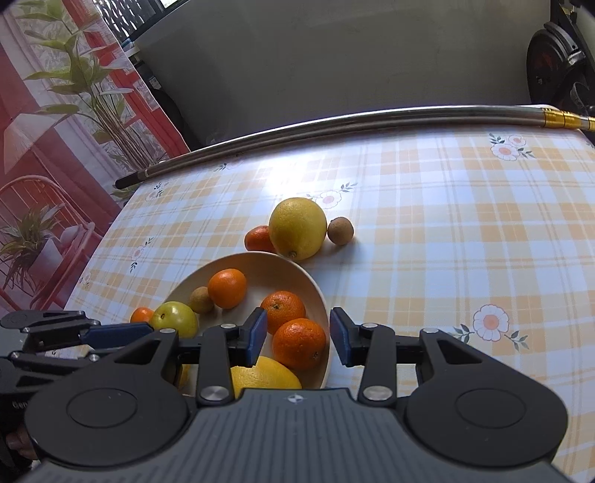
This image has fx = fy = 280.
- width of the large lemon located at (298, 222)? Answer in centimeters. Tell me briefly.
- Approximately 5.3 cm.
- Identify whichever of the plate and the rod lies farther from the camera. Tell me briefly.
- Probably the rod.
